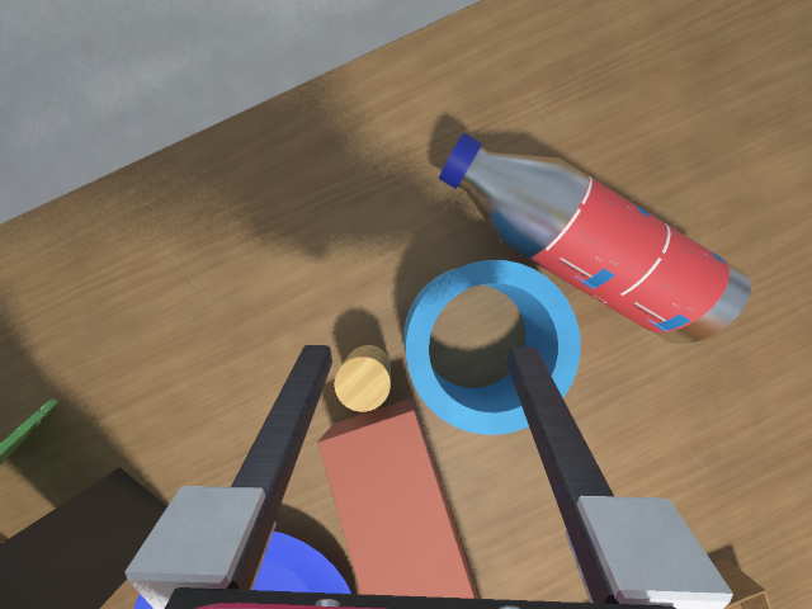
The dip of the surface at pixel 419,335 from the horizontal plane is 0 deg.
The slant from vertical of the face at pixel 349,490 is 81 deg.
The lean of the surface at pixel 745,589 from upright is 1 deg.
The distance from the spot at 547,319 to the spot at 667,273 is 6.7 cm.
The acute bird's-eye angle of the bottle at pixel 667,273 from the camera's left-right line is 30 deg.
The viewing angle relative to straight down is 3 deg.
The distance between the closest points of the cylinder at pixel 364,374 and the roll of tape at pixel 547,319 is 1.2 cm.
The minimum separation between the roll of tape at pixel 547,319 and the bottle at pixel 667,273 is 1.0 cm.
